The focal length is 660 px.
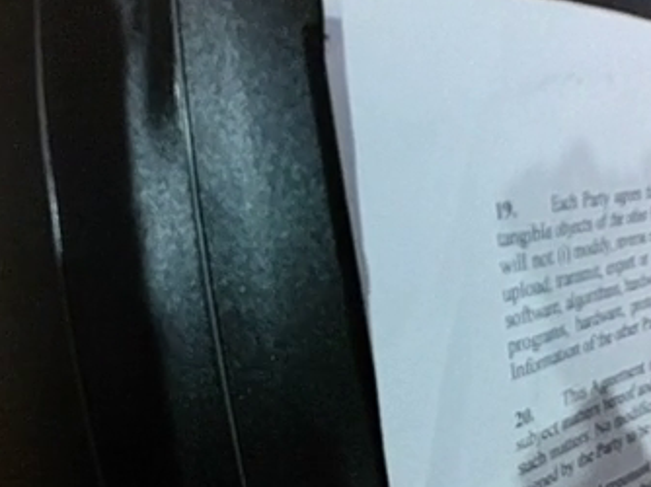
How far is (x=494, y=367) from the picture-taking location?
116 millimetres

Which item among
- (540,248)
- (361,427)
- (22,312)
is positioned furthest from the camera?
(540,248)

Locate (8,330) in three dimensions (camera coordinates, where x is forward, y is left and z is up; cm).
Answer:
(7.8, 4.1, -1.0)

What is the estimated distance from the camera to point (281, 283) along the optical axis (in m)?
0.099

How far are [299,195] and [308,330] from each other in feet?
0.068

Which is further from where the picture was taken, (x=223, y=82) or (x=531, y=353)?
(x=531, y=353)

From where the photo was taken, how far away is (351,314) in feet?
0.342

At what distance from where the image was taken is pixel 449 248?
0.114m

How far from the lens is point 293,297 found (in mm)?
100

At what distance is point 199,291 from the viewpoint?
9.3 centimetres

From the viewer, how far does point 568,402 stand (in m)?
0.124

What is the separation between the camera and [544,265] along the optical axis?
0.407 feet

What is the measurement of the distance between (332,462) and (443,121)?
0.062 metres

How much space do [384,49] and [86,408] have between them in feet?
0.244

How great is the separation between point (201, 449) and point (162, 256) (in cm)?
2.8

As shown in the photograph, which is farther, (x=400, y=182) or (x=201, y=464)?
(x=400, y=182)

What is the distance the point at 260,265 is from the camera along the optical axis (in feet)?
0.321

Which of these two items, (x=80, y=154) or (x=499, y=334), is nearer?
(x=80, y=154)

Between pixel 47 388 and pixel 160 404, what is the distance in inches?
0.63

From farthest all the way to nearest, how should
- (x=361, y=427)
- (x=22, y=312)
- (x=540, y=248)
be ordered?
1. (x=540, y=248)
2. (x=361, y=427)
3. (x=22, y=312)

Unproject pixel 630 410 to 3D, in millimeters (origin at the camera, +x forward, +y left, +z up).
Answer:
(132, -67, -36)

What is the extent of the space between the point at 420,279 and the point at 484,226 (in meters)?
0.017

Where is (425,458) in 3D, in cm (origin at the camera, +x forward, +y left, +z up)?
(10.8, -1.7, -3.7)
